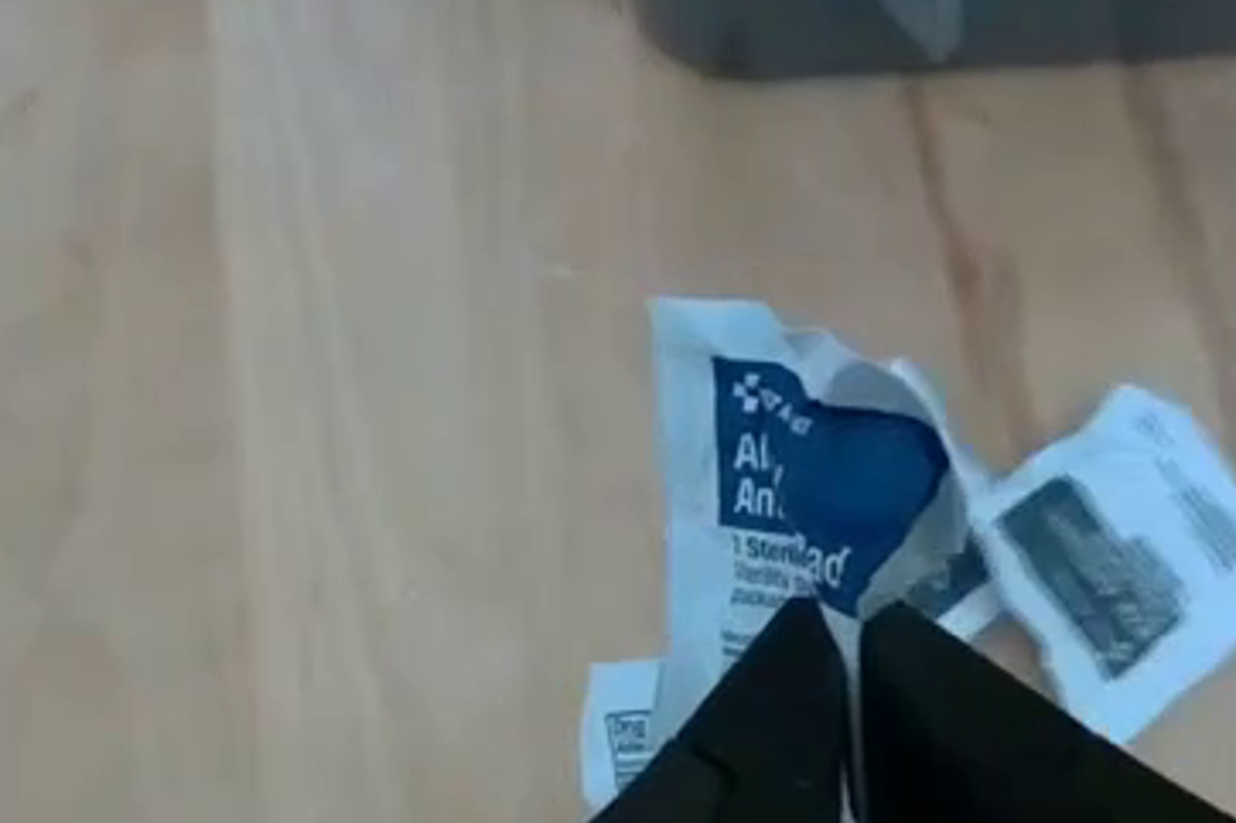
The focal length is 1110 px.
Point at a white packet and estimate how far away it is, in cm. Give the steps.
Position in the image: (1148, 565)
Opposite edges: (1041, 454), (1215, 668)
Size in pixels = sqrt((1215 - 1041)^2 + (668 - 454)^2) = 276 px
Real size ≈ 5.0 cm
Depth = focal length * real size / size in pixels = 1110 * 5.0 / 276 = 20.1 cm
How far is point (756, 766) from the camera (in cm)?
7.1
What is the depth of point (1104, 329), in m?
0.220
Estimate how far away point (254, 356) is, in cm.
20.6
